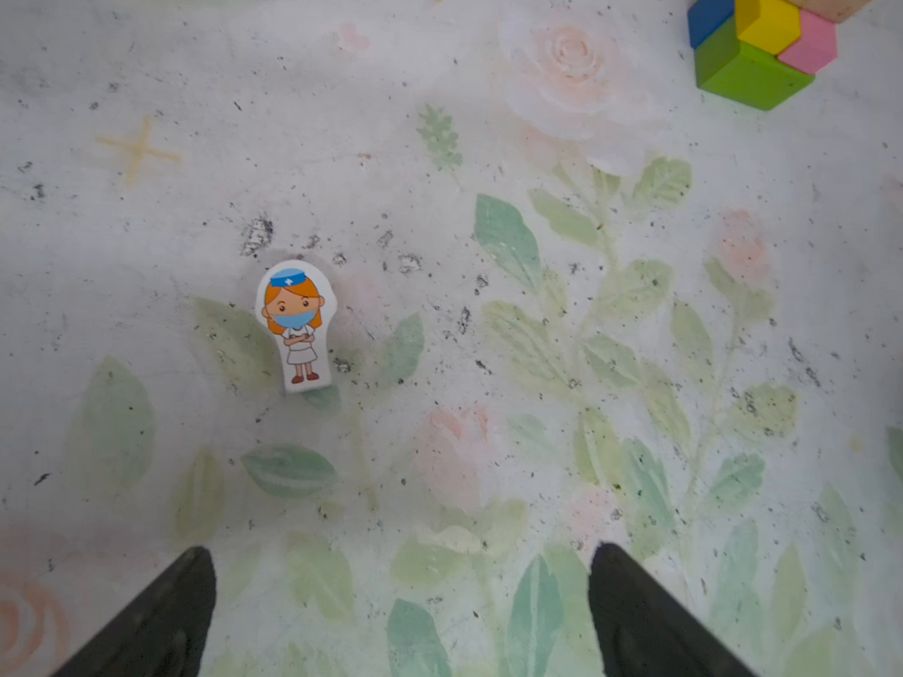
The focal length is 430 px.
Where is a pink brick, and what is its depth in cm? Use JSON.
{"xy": [808, 55], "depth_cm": 25.9}
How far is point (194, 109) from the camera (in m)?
0.196
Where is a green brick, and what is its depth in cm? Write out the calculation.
Position in the image: (739, 71)
Opposite edges: (700, 44), (784, 100)
Size in pixels = √((784 - 700)² + (100 - 44)²) = 101 px
Real size ≈ 6.7 cm
Distance from the camera = focal length · real size / size in pixels = 430 · 6.7 / 101 = 28.5 cm
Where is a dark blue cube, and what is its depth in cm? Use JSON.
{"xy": [710, 12], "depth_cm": 28.1}
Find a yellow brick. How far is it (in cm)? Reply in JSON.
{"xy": [765, 17], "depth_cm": 24.7}
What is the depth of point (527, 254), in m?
0.226
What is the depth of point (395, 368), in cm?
19.6
